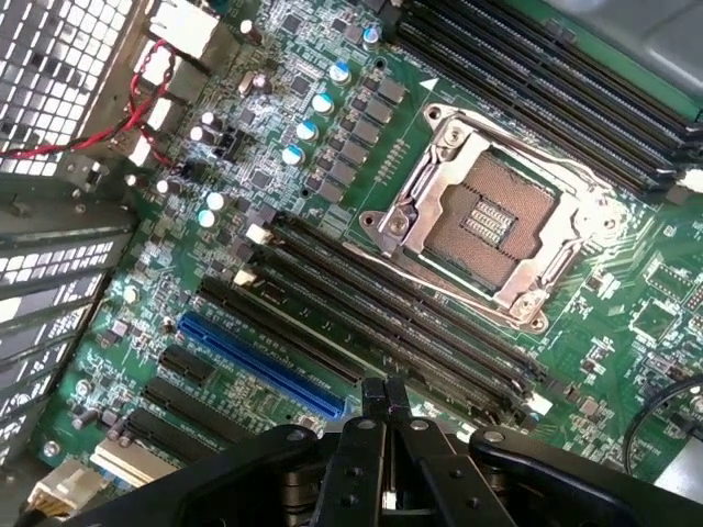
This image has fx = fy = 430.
- pixel <167, 192> vs pixel <434, 495> nearer: Pixel <434, 495>.
- spatial distance pixel <484, 490> to pixel <631, 505>: 0.025 meters.
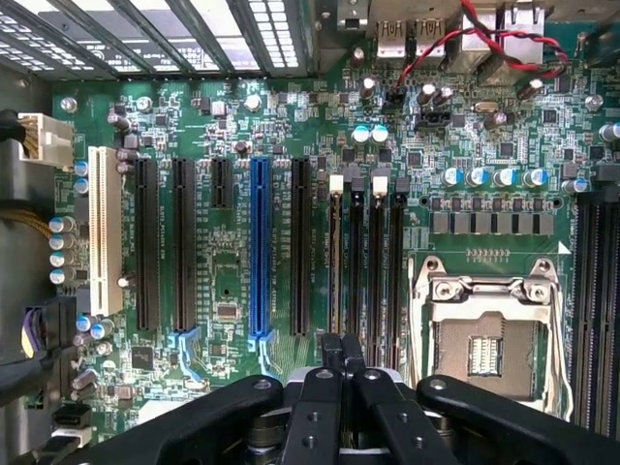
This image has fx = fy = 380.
- pixel <525, 53> vs pixel <107, 449> nearer: Pixel <107, 449>.
- spatial distance pixel <286, 114> to pixel <469, 117>: 0.093 meters.
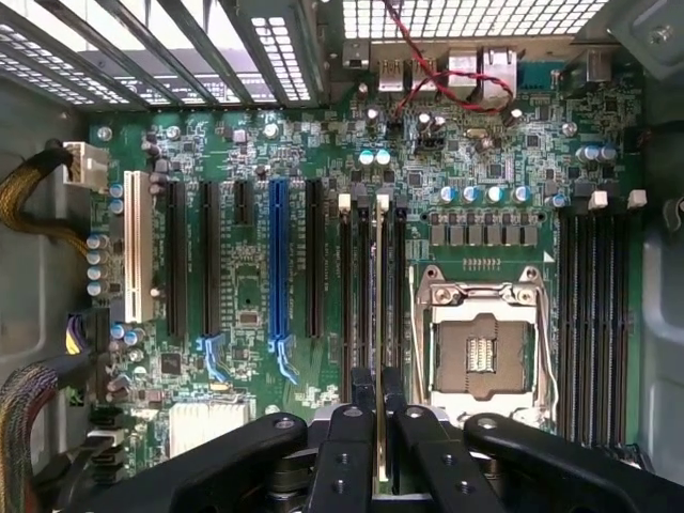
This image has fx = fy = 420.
- spatial distance pixel <75, 467> to pixel <60, 129>: 0.188 meters.
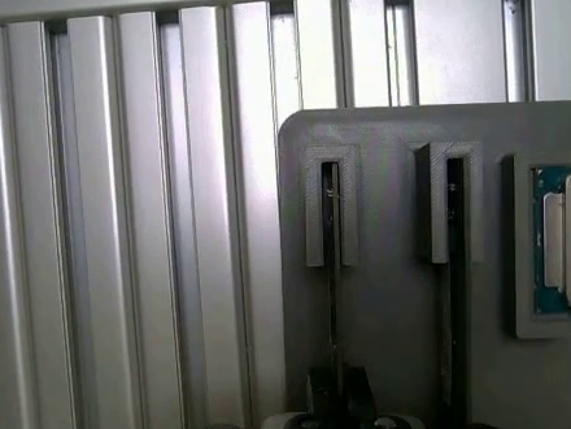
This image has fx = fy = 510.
- spatial distance pixel <138, 181> to pixel <374, 182>: 0.083 meters.
